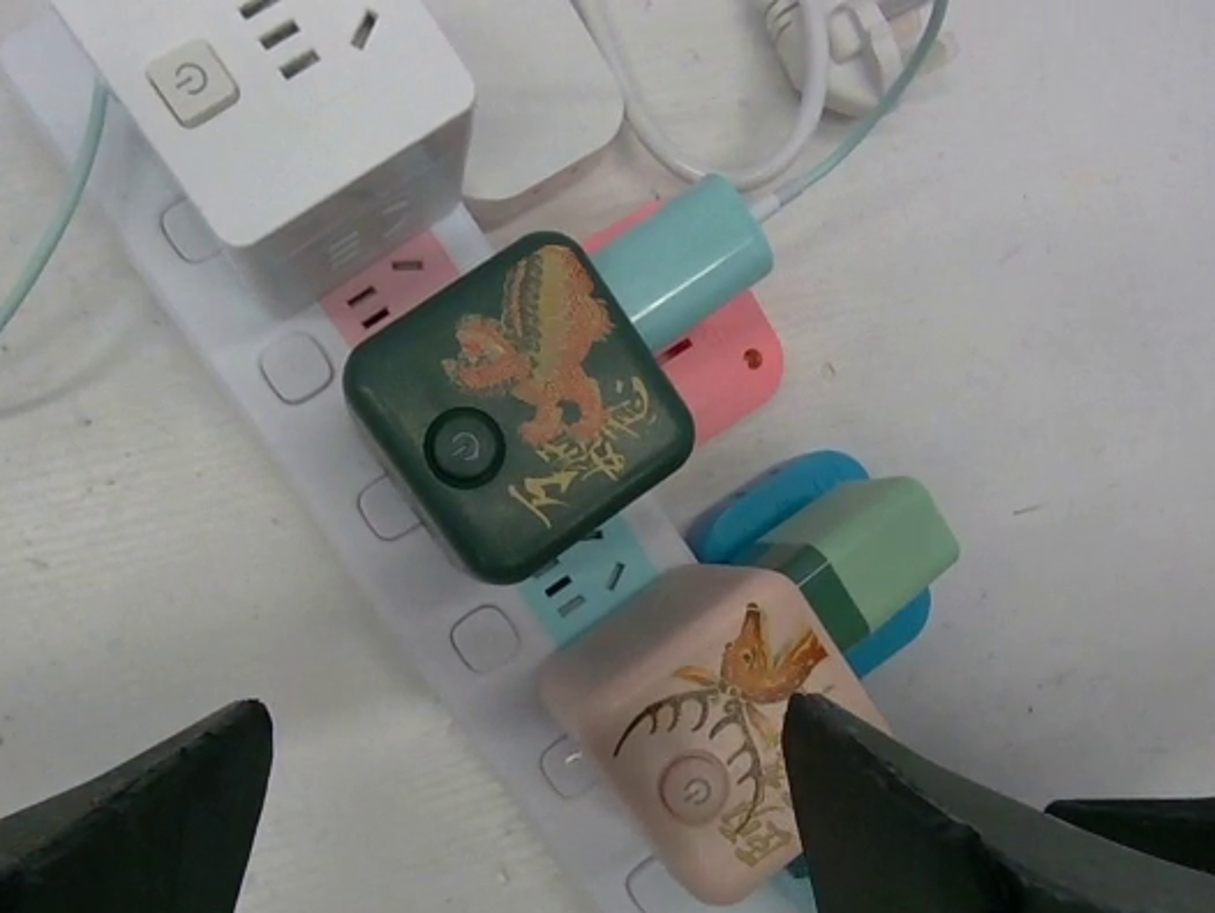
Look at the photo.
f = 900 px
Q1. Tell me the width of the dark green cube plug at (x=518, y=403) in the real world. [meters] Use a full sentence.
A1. The dark green cube plug at (x=518, y=403) is approximately 0.056 meters in width.

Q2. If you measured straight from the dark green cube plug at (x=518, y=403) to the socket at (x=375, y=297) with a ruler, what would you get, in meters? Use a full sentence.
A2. Measured in 3D, the distance from the dark green cube plug at (x=518, y=403) to the socket at (x=375, y=297) is 0.088 meters.

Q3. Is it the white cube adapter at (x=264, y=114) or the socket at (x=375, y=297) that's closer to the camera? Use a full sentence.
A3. When the white cube adapter at (x=264, y=114) and the socket at (x=375, y=297) are compared by distance to the camera, the closer is the white cube adapter.

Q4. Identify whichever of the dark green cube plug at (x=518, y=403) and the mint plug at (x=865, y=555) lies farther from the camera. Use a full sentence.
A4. From the camera's viewpoint, the farther of the dark green cube plug at (x=518, y=403) and the mint plug at (x=865, y=555) is the mint plug.

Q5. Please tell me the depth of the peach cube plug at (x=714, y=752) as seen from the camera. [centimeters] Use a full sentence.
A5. In this image, the depth of the peach cube plug at (x=714, y=752) is roughly 18.9 centimeters.

